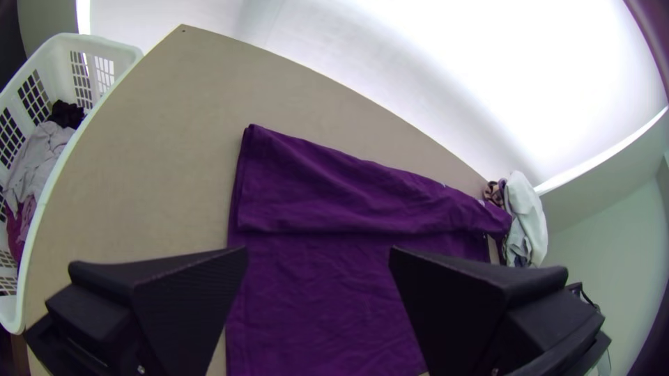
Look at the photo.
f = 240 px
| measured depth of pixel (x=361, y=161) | 38.4 cm. |
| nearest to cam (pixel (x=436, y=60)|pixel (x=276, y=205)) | Pixel (x=276, y=205). |
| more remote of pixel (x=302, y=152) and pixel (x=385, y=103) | Pixel (x=385, y=103). |
